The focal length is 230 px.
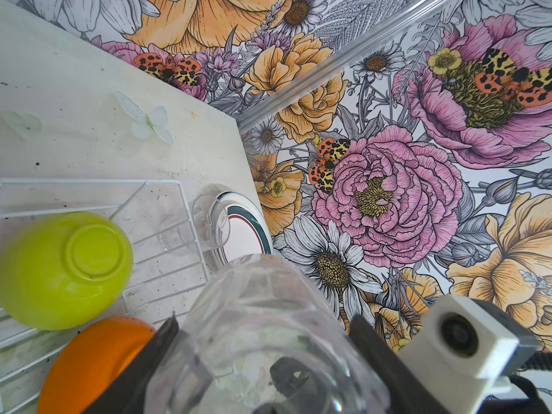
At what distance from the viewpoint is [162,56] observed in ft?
1.523

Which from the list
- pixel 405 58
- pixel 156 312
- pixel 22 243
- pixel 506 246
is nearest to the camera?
pixel 22 243

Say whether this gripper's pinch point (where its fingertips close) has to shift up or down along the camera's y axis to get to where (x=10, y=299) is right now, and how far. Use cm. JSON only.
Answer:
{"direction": "down", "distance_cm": 2.5}

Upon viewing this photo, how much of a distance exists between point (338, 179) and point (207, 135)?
382 mm

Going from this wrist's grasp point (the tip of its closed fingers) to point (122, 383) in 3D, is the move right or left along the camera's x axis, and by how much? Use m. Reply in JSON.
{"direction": "left", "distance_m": 0.033}

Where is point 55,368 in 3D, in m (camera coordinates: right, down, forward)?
(-0.198, 0.135, 0.203)

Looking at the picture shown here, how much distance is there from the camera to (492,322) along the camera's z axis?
13.9 centimetres

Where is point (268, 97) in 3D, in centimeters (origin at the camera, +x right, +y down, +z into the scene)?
(-2.7, -32.5, 72.8)

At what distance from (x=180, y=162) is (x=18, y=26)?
270 mm

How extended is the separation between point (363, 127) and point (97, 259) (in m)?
0.650

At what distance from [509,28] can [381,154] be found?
33.9cm

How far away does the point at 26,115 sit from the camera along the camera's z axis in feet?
0.862

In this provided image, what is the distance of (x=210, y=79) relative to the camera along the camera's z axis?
1.875 ft

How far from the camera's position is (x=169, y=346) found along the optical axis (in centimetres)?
7.6

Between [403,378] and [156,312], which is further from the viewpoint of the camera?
[156,312]

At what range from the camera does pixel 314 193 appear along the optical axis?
2.353 feet

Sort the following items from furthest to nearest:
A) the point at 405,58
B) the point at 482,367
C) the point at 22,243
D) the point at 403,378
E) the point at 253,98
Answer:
1. the point at 253,98
2. the point at 405,58
3. the point at 22,243
4. the point at 482,367
5. the point at 403,378

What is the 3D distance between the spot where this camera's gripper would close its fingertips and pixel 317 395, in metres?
0.030

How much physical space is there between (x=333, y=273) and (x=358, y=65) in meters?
0.558

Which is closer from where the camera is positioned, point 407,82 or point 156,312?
point 156,312

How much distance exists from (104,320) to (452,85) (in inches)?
30.78

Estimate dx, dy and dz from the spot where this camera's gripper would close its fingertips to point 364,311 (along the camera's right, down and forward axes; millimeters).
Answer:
(248, 221, 573)

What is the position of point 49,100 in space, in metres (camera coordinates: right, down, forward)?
(-0.301, -0.132, 0.290)

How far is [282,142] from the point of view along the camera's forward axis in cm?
75.6

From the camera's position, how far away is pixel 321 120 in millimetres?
699

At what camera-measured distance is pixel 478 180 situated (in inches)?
21.78

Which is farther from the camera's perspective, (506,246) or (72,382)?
(506,246)
